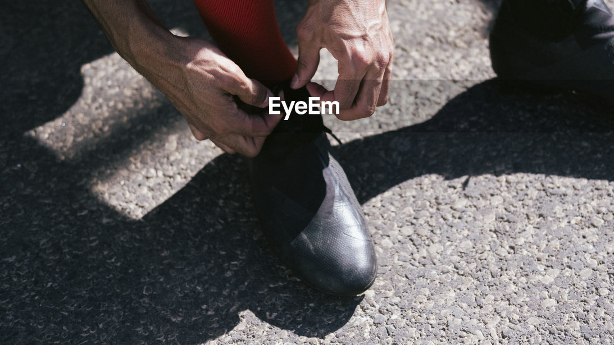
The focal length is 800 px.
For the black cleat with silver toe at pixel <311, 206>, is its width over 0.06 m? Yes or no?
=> Yes
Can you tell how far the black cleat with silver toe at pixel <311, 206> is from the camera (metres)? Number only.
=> 0.806
